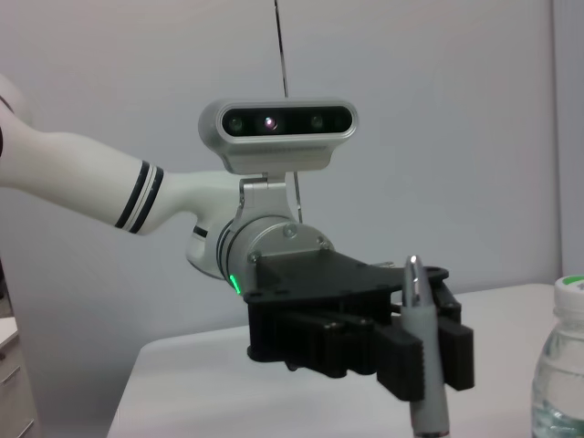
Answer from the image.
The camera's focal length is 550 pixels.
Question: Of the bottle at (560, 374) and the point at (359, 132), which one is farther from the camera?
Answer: The more distant is the point at (359, 132).

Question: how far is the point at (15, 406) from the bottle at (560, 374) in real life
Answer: It's about 1601 millimetres.

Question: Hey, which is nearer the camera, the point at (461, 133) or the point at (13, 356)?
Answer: The point at (461, 133) is in front.

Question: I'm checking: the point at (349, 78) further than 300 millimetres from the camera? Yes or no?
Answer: Yes

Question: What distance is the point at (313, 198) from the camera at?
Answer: Roughly 788 millimetres from the viewpoint.

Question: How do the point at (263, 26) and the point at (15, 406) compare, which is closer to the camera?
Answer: The point at (263, 26) sits closer.

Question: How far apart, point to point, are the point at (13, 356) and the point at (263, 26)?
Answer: 1312 millimetres or so.

